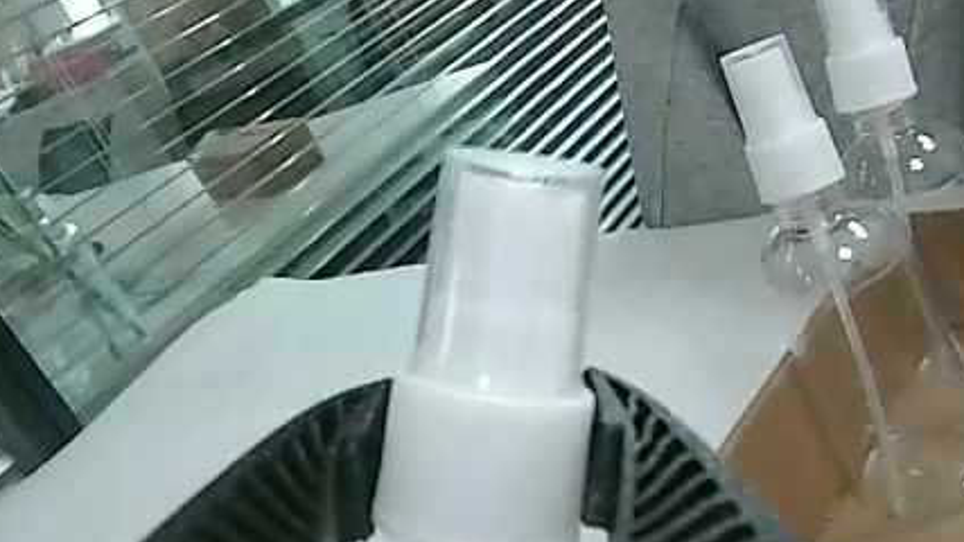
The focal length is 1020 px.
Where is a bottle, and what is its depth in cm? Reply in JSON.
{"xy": [838, 249], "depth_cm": 28.1}
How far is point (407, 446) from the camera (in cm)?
12.0
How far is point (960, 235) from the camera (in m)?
0.318
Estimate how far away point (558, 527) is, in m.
0.120
